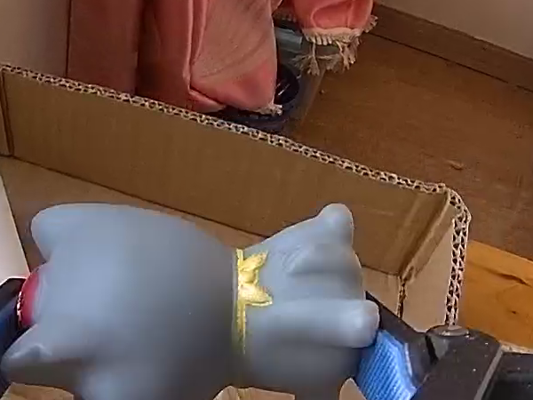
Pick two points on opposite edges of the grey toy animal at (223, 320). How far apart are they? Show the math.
True size: about 6.4 cm
Endpoints: (21, 320), (377, 321)
Size in the image = sqrt((377 - 21)^2 + (321 - 320)^2) = 356 px
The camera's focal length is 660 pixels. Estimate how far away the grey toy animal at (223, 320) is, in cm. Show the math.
Distance = focal length * true size / size in the image = 660 * 6.4 / 356 = 11.9 cm
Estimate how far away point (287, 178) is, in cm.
27.8
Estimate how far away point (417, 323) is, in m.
0.26
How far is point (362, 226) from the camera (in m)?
0.28
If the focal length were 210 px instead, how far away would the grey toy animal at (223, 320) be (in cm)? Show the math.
Distance = focal length * true size / size in the image = 210 * 6.4 / 356 = 3.8 cm
